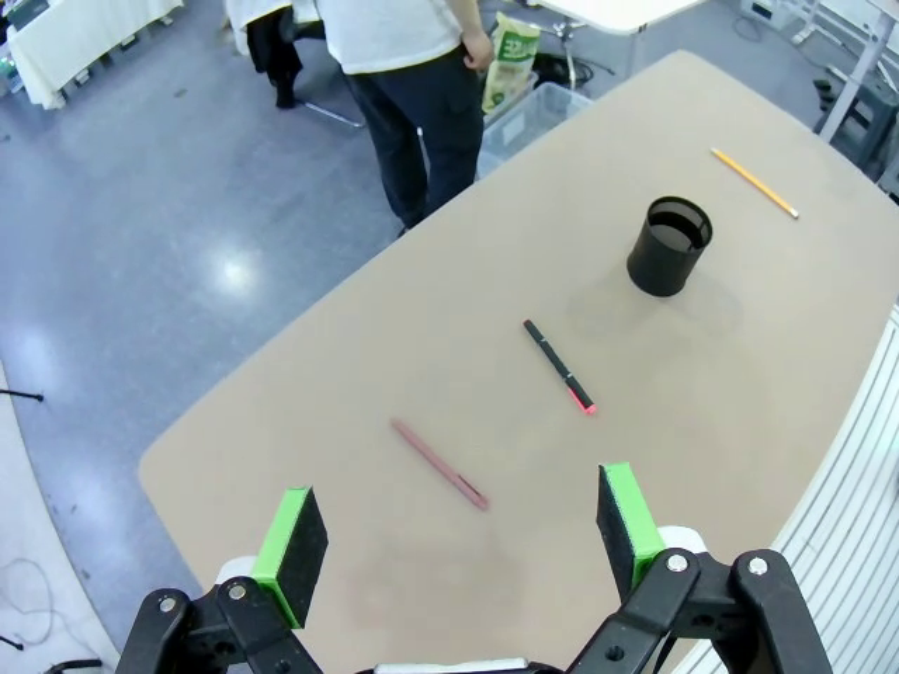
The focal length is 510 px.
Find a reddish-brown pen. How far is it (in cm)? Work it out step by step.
Pixel: (438, 465)
Edges: (392, 421), (486, 508)
Size in the image = sqrt((486 - 392)^2 + (508 - 421)^2) = 128 px
Actual size ≈ 14.0 cm
Distance from the camera = focal length * actual size / size in the image = 510 * 14.0 / 128 = 55.8 cm
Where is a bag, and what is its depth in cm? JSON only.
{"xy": [513, 58], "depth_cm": 177.6}
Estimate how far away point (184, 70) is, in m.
2.491
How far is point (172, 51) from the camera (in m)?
2.637
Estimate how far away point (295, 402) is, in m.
0.580
